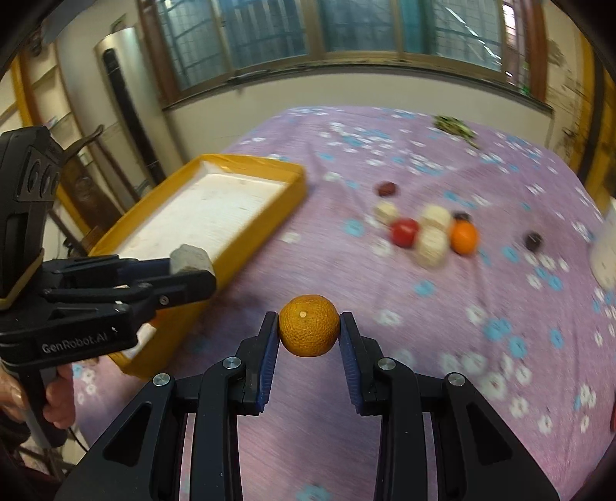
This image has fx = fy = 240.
Operator: If this photo were flipped horizontally, which side of the orange near (308, 320) would the red tomato near (405, 228) appear on, left or right?
Robot: left
Operator: In a left-right mirrored copy of the photo, which side of the red tomato near (405, 228) is the orange near (308, 320) on, left or right?
Robot: right
Operator: Suppose the photo is turned upside down. Does the red tomato near (405, 228) end up nearer the bottom than the orange near (308, 320)?
Robot: yes
Operator: If a fog effect that thickens with distance were added to this image, which of the orange near (308, 320) or the red tomato near (405, 228) would look more washed out?
Robot: the red tomato
